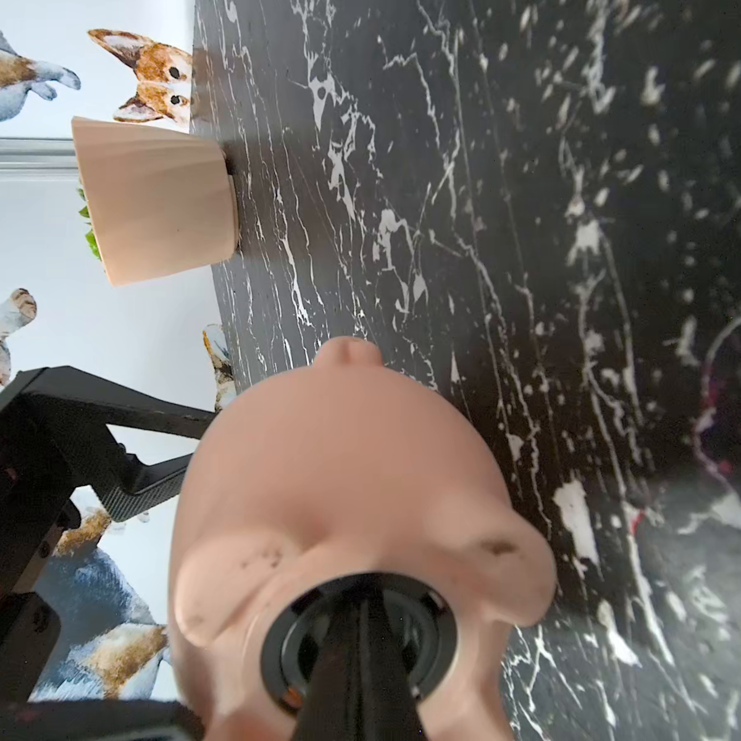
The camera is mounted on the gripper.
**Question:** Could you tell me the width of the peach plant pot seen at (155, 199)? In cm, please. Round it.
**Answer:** 12 centimeters

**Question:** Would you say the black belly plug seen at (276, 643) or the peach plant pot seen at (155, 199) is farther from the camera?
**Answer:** the peach plant pot

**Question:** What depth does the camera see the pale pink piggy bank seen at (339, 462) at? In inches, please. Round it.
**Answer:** 3 inches

